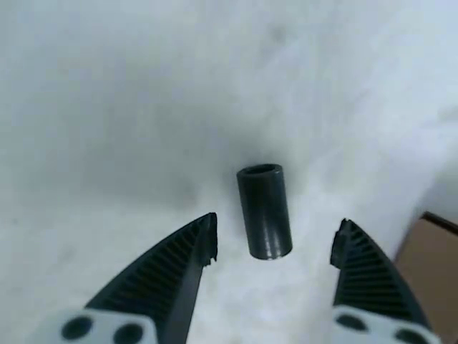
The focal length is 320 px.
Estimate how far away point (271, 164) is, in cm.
13.4
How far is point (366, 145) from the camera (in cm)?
14.4
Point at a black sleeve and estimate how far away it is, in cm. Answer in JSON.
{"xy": [264, 211], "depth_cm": 12.3}
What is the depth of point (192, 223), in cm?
11.7
